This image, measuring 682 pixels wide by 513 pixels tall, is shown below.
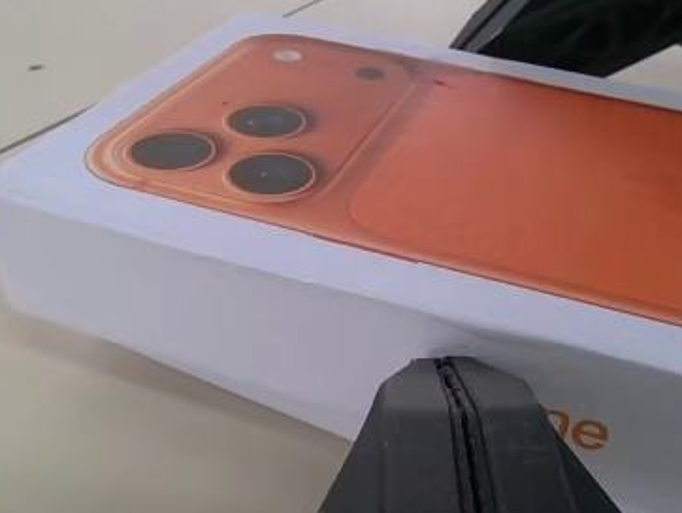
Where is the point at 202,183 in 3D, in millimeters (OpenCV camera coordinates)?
(-22, -12, 124)

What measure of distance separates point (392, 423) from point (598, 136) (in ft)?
0.300

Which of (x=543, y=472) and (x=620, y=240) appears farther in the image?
(x=620, y=240)

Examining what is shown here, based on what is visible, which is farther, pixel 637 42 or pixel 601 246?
pixel 637 42

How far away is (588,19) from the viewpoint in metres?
0.171

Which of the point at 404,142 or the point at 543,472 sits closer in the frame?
the point at 543,472

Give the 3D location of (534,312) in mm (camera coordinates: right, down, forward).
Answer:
(25, 7, 96)

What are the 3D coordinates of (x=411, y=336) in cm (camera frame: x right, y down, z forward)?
(1.0, 1.1, 10.0)

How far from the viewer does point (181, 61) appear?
0.168m

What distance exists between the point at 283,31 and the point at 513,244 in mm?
101

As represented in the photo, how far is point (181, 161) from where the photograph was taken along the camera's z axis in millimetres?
130

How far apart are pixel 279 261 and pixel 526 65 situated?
0.300ft

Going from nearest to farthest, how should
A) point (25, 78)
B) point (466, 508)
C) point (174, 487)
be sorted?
point (466, 508), point (174, 487), point (25, 78)

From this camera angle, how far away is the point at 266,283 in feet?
0.346

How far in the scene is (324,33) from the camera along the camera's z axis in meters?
0.185

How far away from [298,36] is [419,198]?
78 mm

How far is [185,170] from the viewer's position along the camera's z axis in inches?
5.01

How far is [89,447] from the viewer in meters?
0.129

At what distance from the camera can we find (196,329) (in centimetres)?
11.9

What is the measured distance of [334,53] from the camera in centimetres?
17.5

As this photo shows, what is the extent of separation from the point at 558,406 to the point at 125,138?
0.291 ft

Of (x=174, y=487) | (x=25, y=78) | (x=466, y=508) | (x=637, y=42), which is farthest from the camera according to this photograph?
(x=25, y=78)

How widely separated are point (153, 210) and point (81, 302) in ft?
0.082
